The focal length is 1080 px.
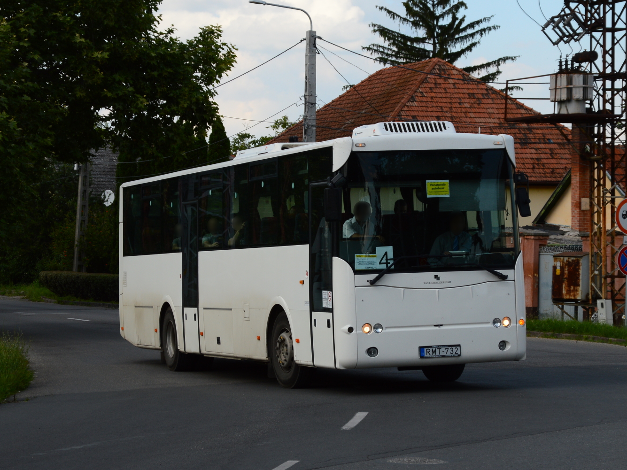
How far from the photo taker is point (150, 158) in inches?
1124

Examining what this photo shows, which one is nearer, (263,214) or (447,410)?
(447,410)

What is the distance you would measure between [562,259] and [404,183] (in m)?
15.5

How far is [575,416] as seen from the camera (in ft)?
34.7

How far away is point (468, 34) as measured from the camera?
215ft

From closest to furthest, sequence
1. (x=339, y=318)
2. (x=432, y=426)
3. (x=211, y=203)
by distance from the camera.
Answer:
(x=432, y=426) < (x=339, y=318) < (x=211, y=203)

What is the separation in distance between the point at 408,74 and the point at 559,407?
34588 mm

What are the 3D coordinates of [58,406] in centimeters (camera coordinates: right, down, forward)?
(-308, 207, 1311)

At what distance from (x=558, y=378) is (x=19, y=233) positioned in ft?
55.5

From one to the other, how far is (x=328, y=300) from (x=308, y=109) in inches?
631

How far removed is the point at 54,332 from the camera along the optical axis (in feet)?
91.3

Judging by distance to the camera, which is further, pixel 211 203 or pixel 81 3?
pixel 81 3

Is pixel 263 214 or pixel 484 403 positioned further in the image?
pixel 263 214

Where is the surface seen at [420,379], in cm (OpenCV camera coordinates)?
(152, 205, 1530)

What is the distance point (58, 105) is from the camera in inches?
1048

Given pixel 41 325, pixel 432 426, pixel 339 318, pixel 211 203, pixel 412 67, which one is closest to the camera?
pixel 432 426

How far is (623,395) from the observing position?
12.4 meters

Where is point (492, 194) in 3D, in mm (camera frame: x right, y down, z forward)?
(2192, -499, 13178)

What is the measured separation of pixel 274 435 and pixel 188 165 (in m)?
36.5

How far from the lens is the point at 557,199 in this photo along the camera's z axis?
125 feet

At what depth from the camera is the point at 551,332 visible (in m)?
24.6

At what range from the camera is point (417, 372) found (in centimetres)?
1662

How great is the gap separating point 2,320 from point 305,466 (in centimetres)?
2659
